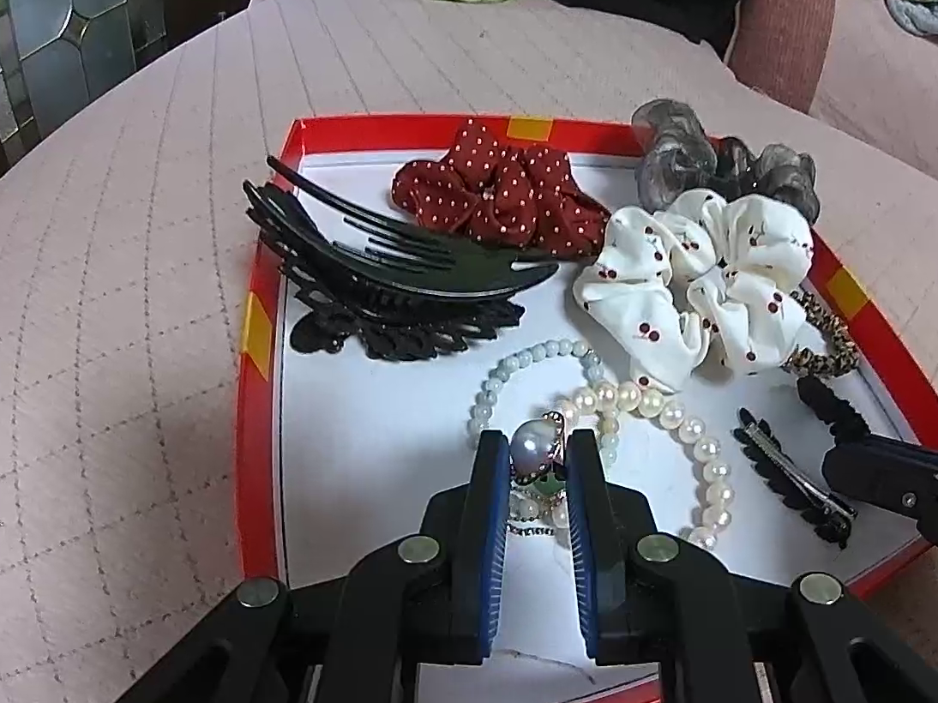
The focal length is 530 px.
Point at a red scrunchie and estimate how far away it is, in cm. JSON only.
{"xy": [521, 210], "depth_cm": 19.7}
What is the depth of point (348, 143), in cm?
25.2
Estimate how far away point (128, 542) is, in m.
0.12
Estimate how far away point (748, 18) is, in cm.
54.8
